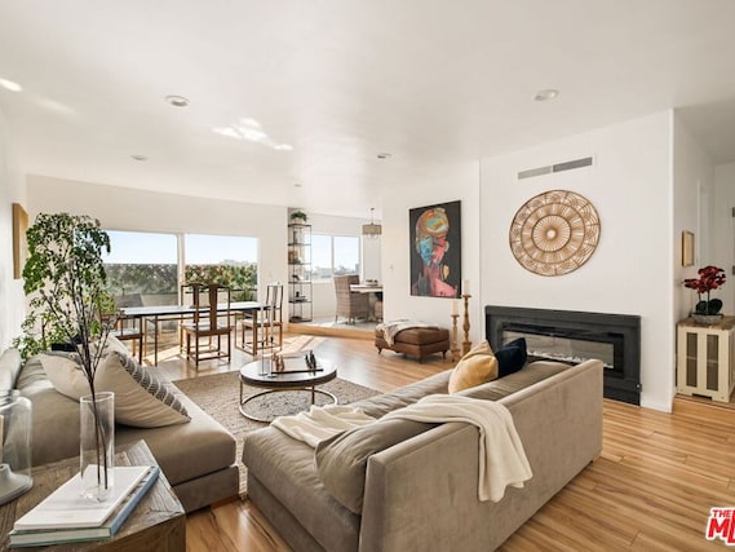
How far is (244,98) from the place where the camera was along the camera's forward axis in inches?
118

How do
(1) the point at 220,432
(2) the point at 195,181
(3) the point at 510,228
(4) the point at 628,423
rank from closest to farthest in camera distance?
(1) the point at 220,432 < (4) the point at 628,423 < (3) the point at 510,228 < (2) the point at 195,181

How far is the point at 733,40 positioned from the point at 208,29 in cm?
310

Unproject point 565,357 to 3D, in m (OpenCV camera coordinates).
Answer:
(2.06, 0.85, 4.09)

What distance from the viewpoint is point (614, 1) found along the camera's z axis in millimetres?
2003

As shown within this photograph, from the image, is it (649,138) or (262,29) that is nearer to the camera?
(262,29)

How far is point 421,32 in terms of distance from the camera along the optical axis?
7.23ft

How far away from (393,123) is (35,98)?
2926mm

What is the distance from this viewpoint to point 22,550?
3.13 feet

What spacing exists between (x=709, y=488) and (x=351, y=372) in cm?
328

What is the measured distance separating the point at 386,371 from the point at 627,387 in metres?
2.47

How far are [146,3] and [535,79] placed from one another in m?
2.48

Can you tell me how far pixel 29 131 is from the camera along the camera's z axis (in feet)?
11.9

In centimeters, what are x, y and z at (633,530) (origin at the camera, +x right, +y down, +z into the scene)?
(128, 123, 190)

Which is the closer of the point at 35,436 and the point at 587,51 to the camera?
the point at 35,436

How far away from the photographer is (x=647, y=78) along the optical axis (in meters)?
2.80

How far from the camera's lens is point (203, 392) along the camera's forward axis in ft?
12.7

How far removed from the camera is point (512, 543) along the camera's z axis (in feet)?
5.90

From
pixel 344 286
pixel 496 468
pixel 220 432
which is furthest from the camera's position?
pixel 344 286

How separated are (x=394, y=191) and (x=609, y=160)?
11.1ft

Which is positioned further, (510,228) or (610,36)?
(510,228)

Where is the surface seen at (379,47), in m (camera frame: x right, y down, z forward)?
(0.07, -1.38, 2.32)

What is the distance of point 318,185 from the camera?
605 cm
